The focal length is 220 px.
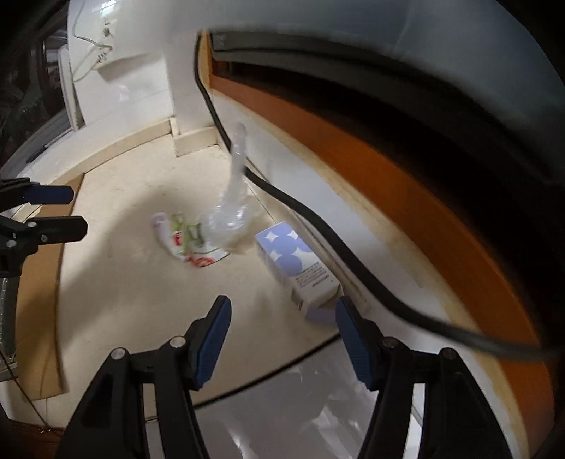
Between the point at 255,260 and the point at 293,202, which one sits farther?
the point at 255,260

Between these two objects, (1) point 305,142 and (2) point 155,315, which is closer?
(1) point 305,142

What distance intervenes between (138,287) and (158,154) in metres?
0.302

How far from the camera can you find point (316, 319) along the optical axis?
0.183 meters

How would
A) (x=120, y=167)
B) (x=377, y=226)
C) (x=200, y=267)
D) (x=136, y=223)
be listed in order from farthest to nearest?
(x=120, y=167) > (x=136, y=223) > (x=200, y=267) > (x=377, y=226)

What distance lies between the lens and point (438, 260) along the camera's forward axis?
8.3cm

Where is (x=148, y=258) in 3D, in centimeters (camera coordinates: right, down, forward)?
(-16.0, 1.8, 21.9)

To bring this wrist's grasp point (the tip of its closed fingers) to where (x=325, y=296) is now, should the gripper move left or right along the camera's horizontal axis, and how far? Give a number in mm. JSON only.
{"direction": "right", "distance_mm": 32}

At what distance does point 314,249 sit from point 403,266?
0.319 ft

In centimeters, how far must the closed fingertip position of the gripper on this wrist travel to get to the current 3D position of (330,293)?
5.4

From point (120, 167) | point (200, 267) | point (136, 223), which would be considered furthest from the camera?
point (120, 167)

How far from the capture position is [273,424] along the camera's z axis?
0.130 meters

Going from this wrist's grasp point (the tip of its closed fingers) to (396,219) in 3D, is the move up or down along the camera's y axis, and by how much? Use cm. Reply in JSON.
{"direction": "up", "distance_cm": 4.8}

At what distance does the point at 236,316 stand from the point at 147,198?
23.7 cm

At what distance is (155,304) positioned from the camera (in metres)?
0.186

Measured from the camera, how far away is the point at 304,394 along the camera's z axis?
148 mm

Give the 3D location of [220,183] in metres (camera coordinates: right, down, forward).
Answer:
(-0.095, -0.089, 0.304)

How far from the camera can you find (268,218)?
26.2 cm

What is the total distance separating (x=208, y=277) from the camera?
21.0cm

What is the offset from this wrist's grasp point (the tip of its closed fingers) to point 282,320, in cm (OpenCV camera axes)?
(-0.3, 3.5, 5.9)

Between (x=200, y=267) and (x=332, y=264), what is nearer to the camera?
(x=332, y=264)

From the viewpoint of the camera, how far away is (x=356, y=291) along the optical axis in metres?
0.166

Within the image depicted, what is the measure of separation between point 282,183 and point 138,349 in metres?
0.220

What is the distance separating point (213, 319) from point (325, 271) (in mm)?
110

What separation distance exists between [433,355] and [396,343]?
0.020m

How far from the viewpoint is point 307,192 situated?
173mm

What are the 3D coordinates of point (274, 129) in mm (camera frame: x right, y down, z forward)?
(-9, -101, 175)
